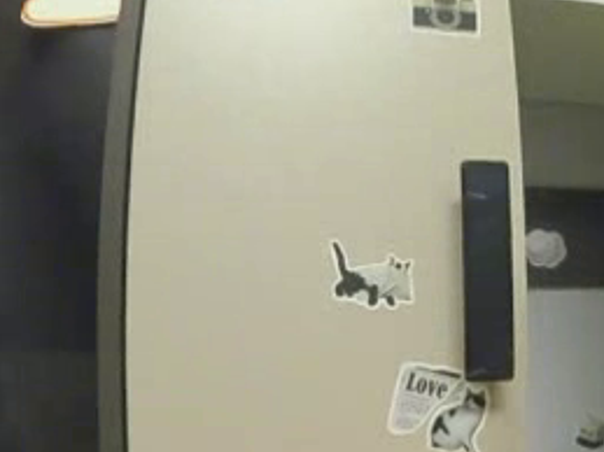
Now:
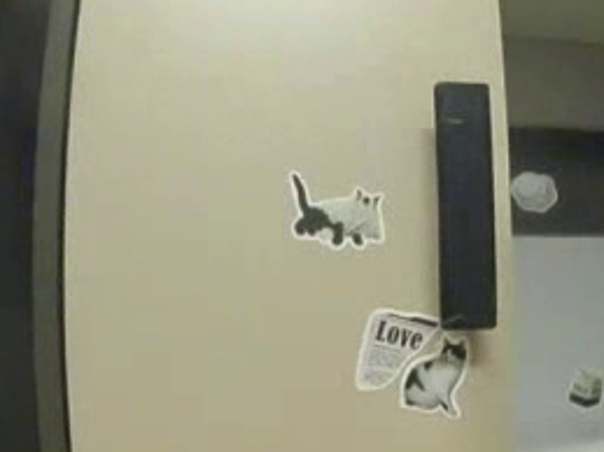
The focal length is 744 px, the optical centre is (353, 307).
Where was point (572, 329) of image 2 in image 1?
[581, 377]
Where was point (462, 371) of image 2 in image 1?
[482, 417]
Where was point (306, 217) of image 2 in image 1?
[345, 281]
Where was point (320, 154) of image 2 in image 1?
[357, 222]
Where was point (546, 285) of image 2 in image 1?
[559, 336]
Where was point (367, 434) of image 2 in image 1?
out of view
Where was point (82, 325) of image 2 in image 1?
[140, 373]
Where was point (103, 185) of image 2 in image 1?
[160, 246]
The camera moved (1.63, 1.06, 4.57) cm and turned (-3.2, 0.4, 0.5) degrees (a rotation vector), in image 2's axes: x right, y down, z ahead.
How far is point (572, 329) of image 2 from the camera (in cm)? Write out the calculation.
Same point in image 1: (581, 377)
Lens distortion: too large to triangulate
Depth by eye ≈ 71.6 cm
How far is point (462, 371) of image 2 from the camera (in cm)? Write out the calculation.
Same point in image 1: (482, 417)
Lens distortion: too large to triangulate
Depth by eye ≈ 39.9 cm
